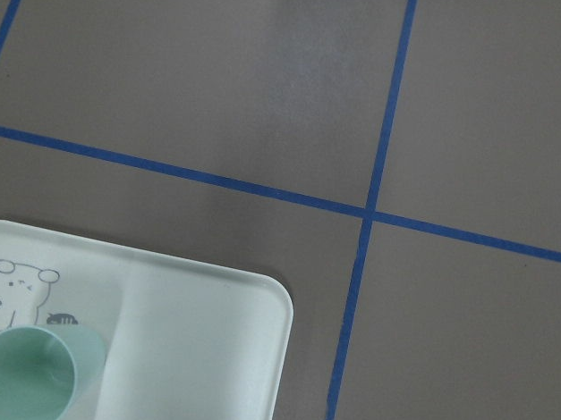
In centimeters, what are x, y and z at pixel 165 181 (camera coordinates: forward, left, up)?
(40.5, 11.3, 2.8)

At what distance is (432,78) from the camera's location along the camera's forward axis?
43.6 cm

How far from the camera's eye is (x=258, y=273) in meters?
0.395

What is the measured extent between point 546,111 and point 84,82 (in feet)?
1.581

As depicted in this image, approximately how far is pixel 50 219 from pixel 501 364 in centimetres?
45.3

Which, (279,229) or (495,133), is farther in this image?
(495,133)

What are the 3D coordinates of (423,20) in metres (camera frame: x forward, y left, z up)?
(0.445, -0.155, 0.207)

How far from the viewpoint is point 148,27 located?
427 millimetres

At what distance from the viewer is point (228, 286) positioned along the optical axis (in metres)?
0.389

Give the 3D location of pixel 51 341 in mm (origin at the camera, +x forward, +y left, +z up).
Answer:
(369, 204, -118)

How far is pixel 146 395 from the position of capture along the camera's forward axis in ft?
1.219

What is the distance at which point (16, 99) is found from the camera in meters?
0.409

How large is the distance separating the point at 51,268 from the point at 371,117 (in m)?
0.344

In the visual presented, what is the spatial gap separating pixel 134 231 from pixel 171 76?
0.531 ft

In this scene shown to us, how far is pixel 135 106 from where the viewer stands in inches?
16.30

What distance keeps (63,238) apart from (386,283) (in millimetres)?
310

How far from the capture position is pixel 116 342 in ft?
1.237

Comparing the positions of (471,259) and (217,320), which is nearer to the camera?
(217,320)

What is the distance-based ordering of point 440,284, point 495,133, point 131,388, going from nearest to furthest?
1. point 131,388
2. point 440,284
3. point 495,133

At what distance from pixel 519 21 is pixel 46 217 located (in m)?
0.536

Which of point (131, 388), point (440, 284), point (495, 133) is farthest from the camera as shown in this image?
point (495, 133)

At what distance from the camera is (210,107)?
41.8 centimetres

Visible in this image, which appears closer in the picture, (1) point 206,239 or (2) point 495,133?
(1) point 206,239
